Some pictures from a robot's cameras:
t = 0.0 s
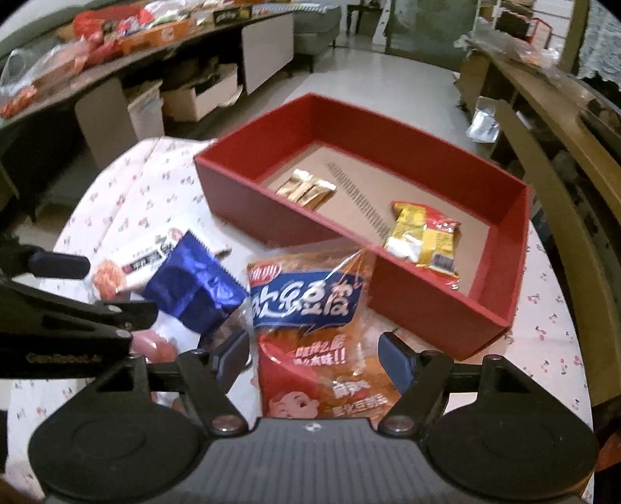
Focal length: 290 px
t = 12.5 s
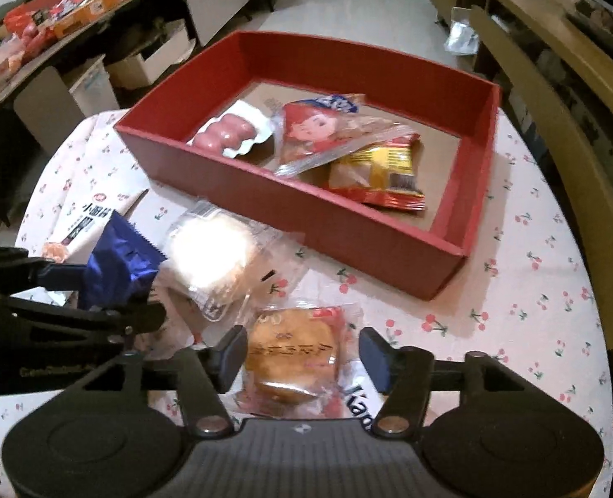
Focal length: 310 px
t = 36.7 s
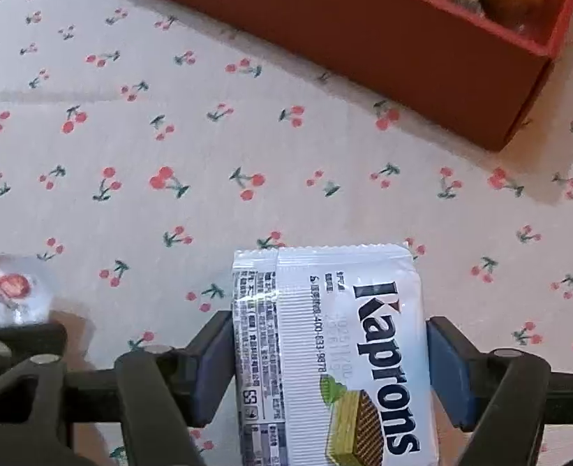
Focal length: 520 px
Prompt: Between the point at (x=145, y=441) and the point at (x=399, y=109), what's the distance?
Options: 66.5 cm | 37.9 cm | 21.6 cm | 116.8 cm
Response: 21.6 cm

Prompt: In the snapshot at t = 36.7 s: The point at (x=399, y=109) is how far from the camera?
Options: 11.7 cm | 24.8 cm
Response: 24.8 cm

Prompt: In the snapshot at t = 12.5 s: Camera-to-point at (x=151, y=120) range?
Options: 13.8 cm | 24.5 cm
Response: 24.5 cm

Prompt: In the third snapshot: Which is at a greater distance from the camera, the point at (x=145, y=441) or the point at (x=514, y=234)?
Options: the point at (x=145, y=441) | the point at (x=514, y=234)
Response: the point at (x=514, y=234)

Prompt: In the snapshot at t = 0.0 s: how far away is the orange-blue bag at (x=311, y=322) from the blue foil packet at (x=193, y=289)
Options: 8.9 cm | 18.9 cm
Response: 8.9 cm

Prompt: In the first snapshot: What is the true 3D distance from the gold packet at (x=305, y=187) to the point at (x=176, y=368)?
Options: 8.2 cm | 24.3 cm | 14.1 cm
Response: 24.3 cm

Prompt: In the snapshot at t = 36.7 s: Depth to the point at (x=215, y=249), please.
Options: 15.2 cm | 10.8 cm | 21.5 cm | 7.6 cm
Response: 21.5 cm

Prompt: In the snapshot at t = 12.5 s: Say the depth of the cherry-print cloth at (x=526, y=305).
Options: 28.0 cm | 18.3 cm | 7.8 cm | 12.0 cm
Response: 18.3 cm

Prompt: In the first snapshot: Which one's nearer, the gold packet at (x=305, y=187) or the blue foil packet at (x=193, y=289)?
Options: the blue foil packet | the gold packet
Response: the blue foil packet

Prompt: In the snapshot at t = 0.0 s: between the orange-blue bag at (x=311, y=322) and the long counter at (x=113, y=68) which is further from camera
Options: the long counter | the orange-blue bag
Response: the long counter

